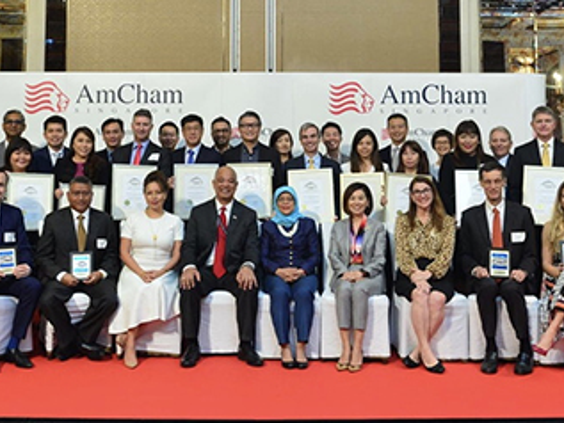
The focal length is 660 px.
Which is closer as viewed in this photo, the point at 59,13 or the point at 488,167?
the point at 488,167

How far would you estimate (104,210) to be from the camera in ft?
18.0

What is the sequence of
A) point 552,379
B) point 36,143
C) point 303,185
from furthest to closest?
point 36,143
point 303,185
point 552,379

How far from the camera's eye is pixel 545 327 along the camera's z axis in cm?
436

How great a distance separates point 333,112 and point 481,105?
1.55 meters

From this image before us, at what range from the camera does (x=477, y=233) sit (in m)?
4.67

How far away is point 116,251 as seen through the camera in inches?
194

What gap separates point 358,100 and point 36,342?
4.00 metres

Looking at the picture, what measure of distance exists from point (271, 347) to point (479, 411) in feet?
5.39

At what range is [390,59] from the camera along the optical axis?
314 inches

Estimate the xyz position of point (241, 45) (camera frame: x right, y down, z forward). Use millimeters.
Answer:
(-494, -2001, 7902)

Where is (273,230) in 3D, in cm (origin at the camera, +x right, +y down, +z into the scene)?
(-7, 14, 479)

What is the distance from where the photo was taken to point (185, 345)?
4593mm

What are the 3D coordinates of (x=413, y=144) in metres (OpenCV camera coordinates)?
(1.10, -0.56, 5.52)

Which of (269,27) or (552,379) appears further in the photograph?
(269,27)

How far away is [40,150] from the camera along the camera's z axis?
5.70 meters

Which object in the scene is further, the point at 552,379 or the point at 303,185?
the point at 303,185

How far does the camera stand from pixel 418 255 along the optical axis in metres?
4.61

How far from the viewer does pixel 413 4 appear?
8011 millimetres

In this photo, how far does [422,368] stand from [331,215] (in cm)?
153

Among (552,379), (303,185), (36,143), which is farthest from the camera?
(36,143)

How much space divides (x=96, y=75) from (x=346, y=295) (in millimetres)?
3982

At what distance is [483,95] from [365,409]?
4.53 meters
